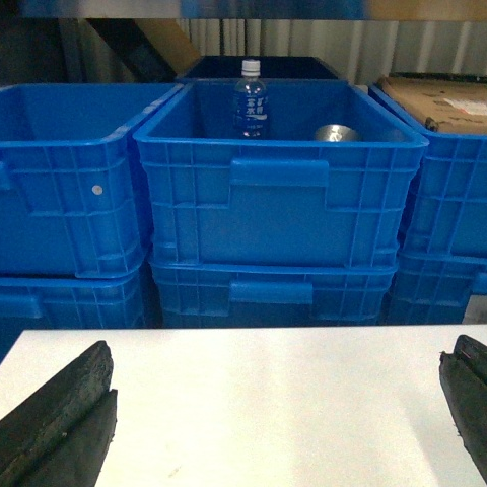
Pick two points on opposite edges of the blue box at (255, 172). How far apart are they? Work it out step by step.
True size ~ 28.8 cm
Opposite edges: (146, 170), (413, 175)
Size in pixels = sqrt((413 - 146)**2 + (175 - 170)**2) = 267 px
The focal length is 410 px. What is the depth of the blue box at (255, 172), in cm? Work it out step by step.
Distance from the camera = focal length * true size / size in pixels = 410 * 28.8 / 267 = 44.2 cm
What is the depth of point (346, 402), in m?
0.394
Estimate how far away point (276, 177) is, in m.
0.425
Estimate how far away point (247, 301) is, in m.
0.509
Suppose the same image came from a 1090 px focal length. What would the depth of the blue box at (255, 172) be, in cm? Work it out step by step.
Distance from the camera = focal length * true size / size in pixels = 1090 * 28.8 / 267 = 117.6 cm
